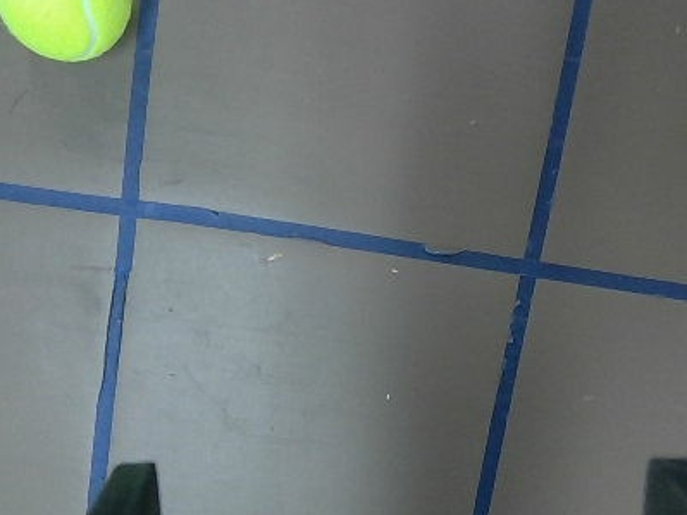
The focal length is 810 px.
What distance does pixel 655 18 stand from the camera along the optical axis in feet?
1.50

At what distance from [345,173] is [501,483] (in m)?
0.22

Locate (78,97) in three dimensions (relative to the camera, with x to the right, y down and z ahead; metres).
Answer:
(-0.151, -0.091, 0.463)

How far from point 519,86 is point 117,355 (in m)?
0.28

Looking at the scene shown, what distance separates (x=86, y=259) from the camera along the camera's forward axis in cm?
47.7

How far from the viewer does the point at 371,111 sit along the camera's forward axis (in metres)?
0.47

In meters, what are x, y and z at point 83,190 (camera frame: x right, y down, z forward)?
(-0.151, -0.039, 0.471)

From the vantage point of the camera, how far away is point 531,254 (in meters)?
0.48

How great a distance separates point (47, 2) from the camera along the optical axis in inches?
15.59

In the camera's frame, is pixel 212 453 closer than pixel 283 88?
No

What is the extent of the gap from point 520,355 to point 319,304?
0.414 feet

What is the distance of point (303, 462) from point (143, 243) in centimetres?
16.6

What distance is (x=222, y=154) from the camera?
46.8 cm

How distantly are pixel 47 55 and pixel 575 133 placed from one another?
0.965ft

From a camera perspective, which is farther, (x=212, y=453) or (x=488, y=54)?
(x=212, y=453)

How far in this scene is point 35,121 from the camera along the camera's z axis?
0.46 m

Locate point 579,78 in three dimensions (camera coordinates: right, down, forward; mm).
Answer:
(135, -102, 463)

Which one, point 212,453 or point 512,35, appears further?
point 212,453

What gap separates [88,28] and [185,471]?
26.5cm

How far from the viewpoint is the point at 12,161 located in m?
0.47

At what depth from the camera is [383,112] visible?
0.47m
